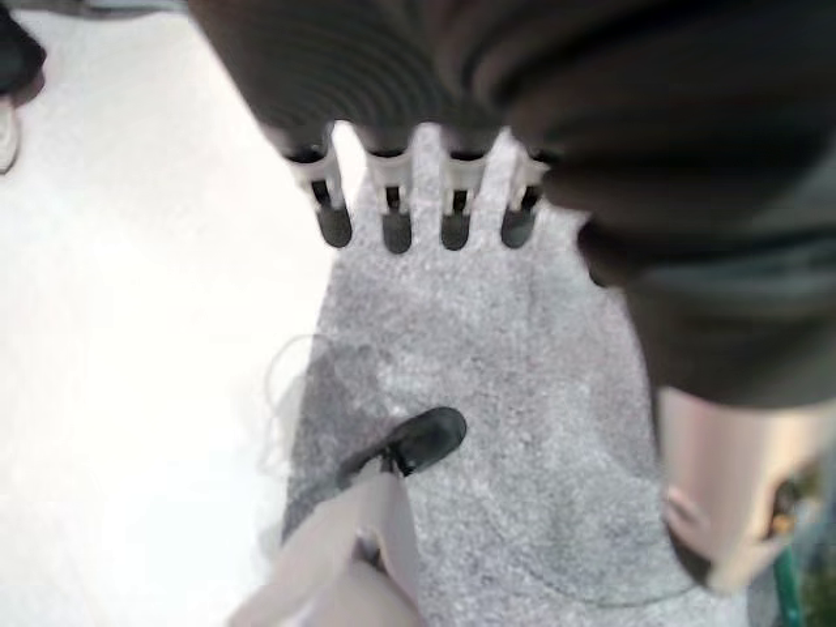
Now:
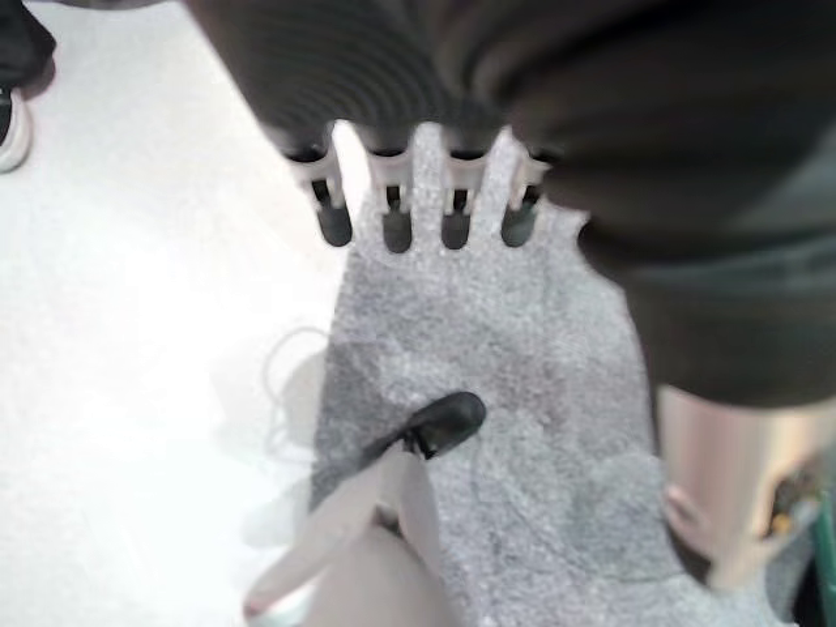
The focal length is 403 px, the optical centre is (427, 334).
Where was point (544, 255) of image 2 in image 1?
[529, 270]
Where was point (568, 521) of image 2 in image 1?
[548, 543]
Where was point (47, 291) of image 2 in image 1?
[29, 295]
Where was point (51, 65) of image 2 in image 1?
[40, 74]
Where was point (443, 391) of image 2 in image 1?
[424, 406]
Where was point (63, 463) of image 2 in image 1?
[36, 469]
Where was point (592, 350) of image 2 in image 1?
[575, 368]
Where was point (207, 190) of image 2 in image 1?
[194, 198]
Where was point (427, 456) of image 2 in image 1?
[406, 473]
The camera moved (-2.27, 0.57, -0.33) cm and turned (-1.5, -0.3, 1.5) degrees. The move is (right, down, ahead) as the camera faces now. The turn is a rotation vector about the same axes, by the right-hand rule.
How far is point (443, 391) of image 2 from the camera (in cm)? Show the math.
Same point in image 1: (424, 406)
Lens distortion: small
With the camera's turn undone = (424, 406) rotated by (1.5, 0.3, -1.5) degrees = (428, 395)
Disparity in x = 428 - 443 = -15 px
Pixels from centre = 428 - 427 = 1 px
Depth = (focal length × move right - pixels from centre × move ahead) / disparity = (403 × (-2.27) - 1 × (-0.33)) / (-15) = (-914.81 - (-0.33)) / (-15) = -914.48 / (-15) = 61.0 cm
